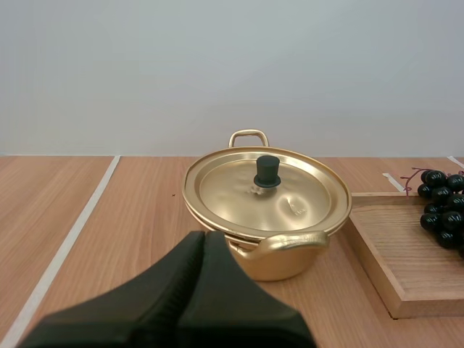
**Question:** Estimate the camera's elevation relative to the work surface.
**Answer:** About 22.7 cm.

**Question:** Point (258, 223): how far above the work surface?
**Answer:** About 6.9 cm.

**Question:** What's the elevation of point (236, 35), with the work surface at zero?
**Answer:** About 19.2 cm.

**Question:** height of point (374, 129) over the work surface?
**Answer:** About 5.4 cm.

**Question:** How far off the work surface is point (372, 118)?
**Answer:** About 7.4 cm.

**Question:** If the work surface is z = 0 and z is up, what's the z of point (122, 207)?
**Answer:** About 0.0 cm.

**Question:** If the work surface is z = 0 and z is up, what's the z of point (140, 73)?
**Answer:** About 13.6 cm.

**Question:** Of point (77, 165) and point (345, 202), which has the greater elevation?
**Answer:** Point (345, 202).

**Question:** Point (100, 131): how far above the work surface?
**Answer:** About 4.4 cm.

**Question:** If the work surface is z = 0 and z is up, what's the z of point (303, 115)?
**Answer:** About 7.7 cm.

